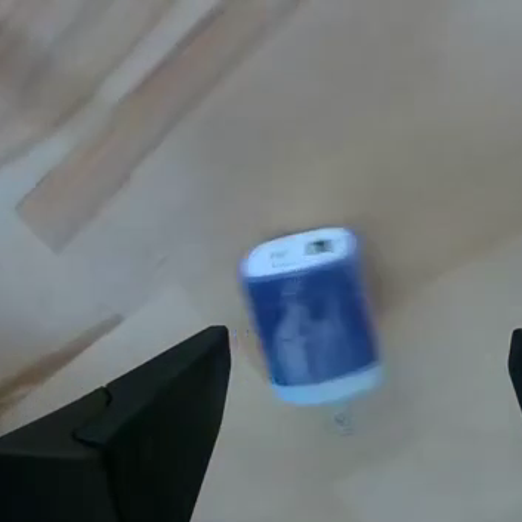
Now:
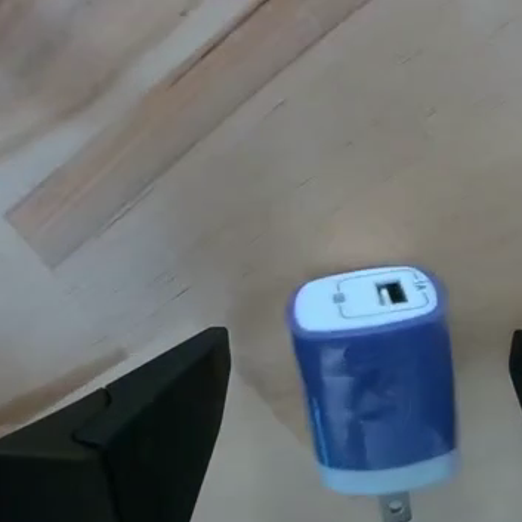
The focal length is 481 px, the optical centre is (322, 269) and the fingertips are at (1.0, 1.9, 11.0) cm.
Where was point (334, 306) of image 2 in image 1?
[273, 259]
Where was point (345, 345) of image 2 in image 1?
[280, 286]
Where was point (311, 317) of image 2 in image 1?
[255, 268]
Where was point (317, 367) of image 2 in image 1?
[261, 305]
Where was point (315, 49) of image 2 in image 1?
[256, 49]
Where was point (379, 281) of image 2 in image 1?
[310, 240]
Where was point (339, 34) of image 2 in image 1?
[278, 33]
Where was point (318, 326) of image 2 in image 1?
[259, 273]
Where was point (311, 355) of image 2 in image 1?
[257, 297]
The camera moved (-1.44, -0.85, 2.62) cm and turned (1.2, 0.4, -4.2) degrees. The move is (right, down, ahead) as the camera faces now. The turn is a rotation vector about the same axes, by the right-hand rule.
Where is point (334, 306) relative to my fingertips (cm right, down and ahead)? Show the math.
Match in image 1: (273, 259)
Lens distortion: small
Corrected for the turn = (273, 259) rotated by (-1.2, -0.4, 4.2) degrees = (270, 265)
Disparity in x = 270 - 334 = -64 px
Pixels from centre = 270 - 322 = -52 px
Depth = (focal length * move right - pixels from centre * move ahead) / disparity = (481 * (-1.44) - (-52) * 2.62) / (-64) = (-692.64 - (-136.24)) / (-64) = -556.4 / (-64) = 8.7 cm
Right of the camera = (x - centre x) * depth / focal length = (334 - 322) * 8.7 / 481 = 0.2 cm
Down from the camera = (y - centre y) * depth / focal length = (306 - 269) * 8.7 / 481 = 0.7 cm
Offset = (right, down, depth) - fingertips = (0.2, 0.7, 8.7) - (1.0, 1.9, 11.0) = (-0.8, -1.2, -2.3) cm
Between the fingers? no
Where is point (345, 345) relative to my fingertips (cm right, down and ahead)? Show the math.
Match in image 1: (280, 286)
Lens distortion: small
Corrected for the turn = (280, 286) rotated by (-1.2, -0.4, 4.2) degrees = (275, 293)
Disparity in x = 275 - 345 = -70 px
Pixels from centre = 275 - 322 = -47 px
Depth = (focal length * move right - pixels from centre * move ahead) / disparity = (481 * (-1.44) - (-47) * 2.62) / (-70) = (-692.64 - (-123.14)) / (-70) = -569.5 / (-70) = 8.1 cm
Right of the camera = (x - centre x) * depth / focal length = (345 - 322) * 8.1 / 481 = 0.4 cm
Down from the camera = (y - centre y) * depth / focal length = (345 - 269) * 8.1 / 481 = 1.3 cm
Offset = (right, down, depth) - fingertips = (0.4, 1.3, 8.1) - (1.0, 1.9, 11.0) = (-0.6, -0.6, -2.9) cm
Between the fingers? maybe
